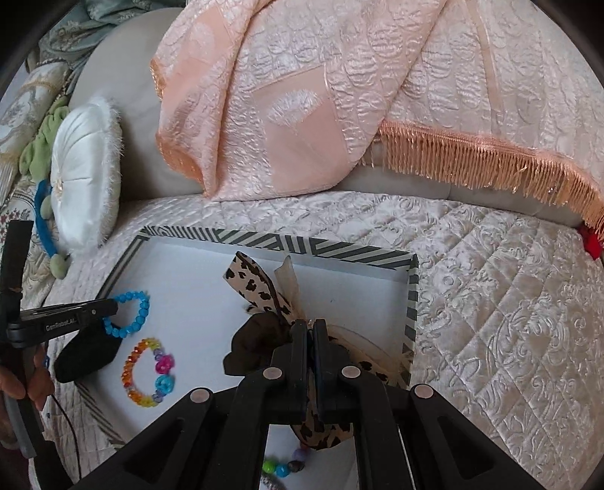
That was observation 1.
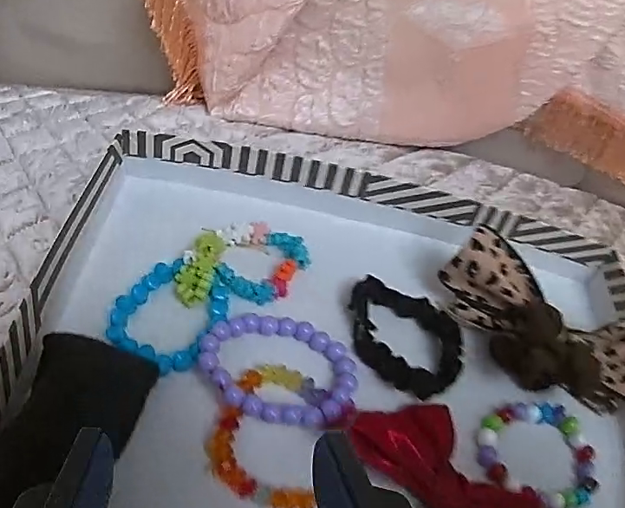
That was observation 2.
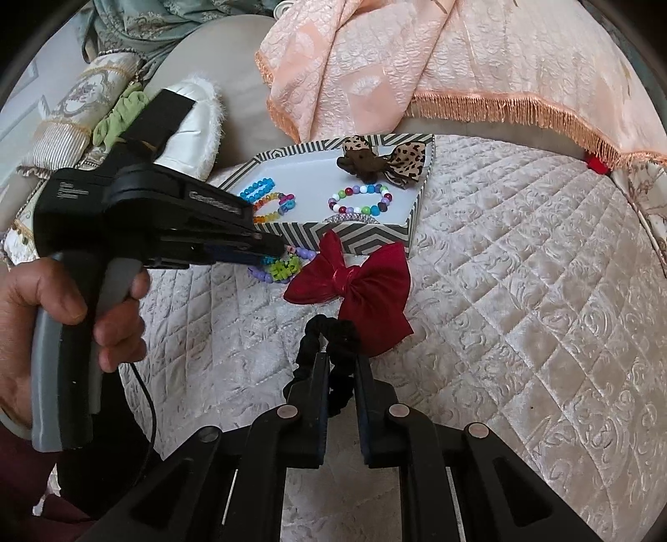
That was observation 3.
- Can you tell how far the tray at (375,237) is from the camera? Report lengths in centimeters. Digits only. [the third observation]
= 20.0
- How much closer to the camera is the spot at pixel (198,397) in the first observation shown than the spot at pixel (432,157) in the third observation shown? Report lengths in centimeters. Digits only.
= 25.1
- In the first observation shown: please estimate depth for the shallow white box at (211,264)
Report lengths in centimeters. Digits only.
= 23.2
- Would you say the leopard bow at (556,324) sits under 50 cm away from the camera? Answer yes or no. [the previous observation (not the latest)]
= Yes
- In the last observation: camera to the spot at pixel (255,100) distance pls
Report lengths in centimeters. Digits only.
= 47.4
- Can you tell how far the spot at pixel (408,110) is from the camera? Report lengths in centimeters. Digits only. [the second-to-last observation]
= 38.8
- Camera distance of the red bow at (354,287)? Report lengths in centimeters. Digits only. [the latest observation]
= 17.4
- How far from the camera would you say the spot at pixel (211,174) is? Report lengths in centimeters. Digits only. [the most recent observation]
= 59.7
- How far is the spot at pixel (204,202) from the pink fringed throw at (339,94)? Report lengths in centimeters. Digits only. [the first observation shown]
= 26.8
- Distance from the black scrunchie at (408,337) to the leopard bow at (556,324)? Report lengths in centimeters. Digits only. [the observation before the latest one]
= 7.9
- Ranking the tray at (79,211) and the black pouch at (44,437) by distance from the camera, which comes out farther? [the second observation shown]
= tray
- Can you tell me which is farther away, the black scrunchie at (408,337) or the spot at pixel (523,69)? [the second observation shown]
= spot at pixel (523,69)
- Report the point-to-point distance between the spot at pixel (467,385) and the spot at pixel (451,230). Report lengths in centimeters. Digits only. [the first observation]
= 14.9
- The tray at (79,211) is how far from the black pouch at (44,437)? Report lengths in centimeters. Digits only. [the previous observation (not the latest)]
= 13.0
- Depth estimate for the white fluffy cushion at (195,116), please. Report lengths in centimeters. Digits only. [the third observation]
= 43.7
